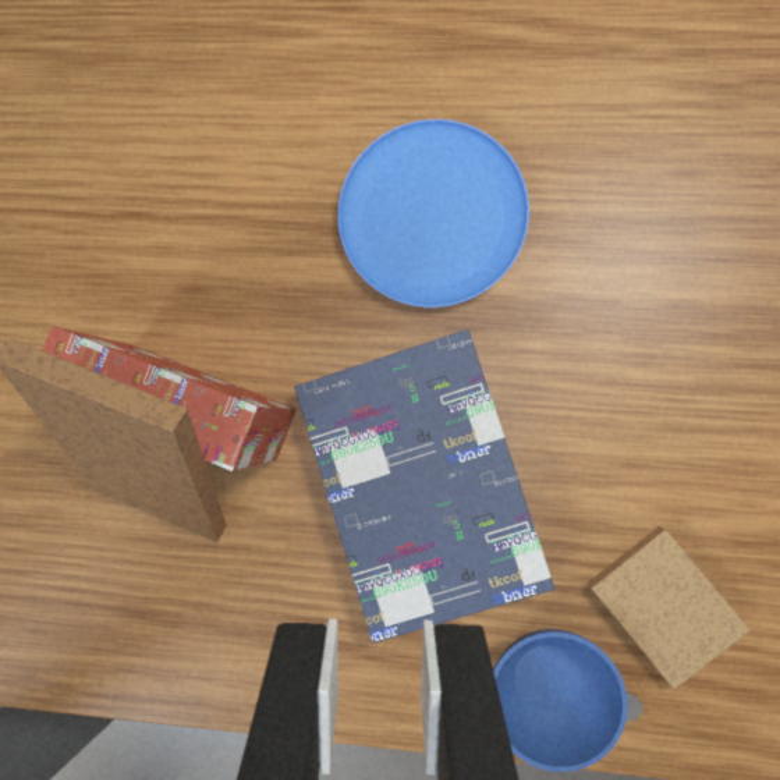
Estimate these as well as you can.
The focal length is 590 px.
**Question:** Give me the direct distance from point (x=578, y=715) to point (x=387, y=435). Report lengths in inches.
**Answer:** 9

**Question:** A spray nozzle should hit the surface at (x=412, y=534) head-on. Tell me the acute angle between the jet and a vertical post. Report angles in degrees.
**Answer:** 0

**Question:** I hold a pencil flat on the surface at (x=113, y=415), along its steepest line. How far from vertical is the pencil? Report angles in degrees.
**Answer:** 32

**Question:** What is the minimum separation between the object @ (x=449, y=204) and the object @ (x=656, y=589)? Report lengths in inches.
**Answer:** 8

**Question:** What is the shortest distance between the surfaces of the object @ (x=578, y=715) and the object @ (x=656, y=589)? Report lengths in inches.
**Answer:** 1

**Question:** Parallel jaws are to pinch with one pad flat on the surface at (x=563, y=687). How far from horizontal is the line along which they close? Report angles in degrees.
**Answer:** 90

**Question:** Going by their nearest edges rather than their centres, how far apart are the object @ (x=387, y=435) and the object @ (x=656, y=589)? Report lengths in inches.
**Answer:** 1

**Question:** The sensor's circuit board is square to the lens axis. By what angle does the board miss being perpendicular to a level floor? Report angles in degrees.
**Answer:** 85

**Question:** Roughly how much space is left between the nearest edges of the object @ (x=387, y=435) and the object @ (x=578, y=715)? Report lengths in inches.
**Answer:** 1

